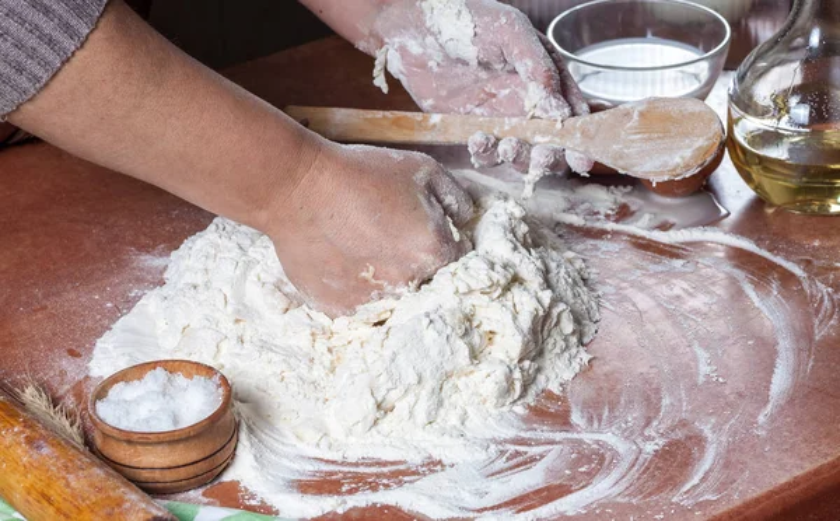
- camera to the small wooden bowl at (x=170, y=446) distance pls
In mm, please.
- 848 mm
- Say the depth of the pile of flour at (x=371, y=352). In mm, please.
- 908 mm
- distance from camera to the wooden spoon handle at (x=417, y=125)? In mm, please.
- 1070 mm
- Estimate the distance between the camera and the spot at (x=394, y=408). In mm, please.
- 906 mm
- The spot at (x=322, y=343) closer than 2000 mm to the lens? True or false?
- True
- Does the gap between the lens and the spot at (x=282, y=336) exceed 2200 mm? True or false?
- False
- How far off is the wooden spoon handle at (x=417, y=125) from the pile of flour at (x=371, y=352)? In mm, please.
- 210 mm
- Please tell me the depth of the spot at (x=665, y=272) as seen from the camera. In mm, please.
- 1021 mm
